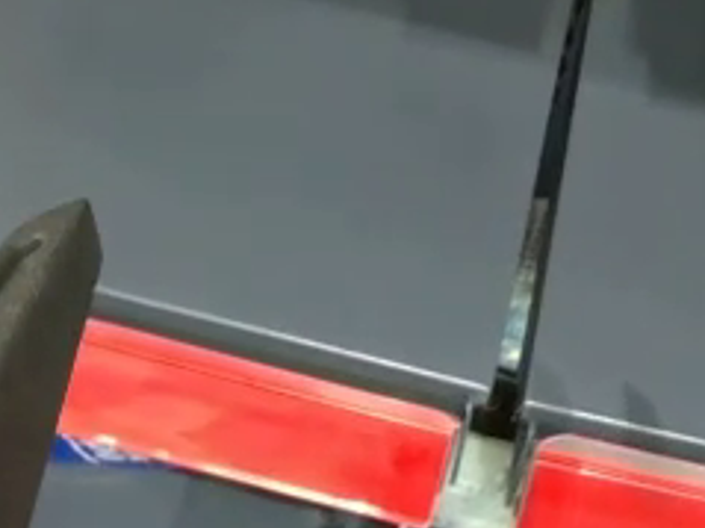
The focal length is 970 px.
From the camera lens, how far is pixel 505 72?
1.087ft

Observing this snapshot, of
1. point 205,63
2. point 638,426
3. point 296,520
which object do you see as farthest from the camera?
point 296,520

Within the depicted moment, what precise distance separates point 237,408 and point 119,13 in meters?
0.15

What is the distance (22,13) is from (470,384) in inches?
7.90

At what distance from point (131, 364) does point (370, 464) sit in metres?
0.07

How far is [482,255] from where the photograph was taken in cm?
28.9

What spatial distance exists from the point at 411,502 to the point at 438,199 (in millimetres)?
92

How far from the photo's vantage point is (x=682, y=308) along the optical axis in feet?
0.93

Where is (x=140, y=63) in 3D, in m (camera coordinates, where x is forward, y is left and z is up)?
(0.327, 0.070, 0.067)

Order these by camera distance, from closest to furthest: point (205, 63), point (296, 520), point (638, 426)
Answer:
1. point (638, 426)
2. point (205, 63)
3. point (296, 520)

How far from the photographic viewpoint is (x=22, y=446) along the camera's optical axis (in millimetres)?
101

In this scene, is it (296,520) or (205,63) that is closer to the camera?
(205,63)

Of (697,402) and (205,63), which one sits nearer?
(697,402)

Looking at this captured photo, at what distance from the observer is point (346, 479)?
277mm

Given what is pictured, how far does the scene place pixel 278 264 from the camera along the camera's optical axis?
286 mm

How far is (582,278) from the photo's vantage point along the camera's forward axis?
28.7cm

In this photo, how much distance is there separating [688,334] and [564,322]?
36mm

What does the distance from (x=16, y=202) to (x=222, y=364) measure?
0.277 feet

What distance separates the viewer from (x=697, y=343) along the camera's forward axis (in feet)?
0.91

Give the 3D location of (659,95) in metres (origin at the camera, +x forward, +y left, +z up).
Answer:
(0.329, -0.105, 0.057)

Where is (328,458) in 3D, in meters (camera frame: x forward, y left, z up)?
(0.275, 0.006, -0.055)

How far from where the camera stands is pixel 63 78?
12.67 inches
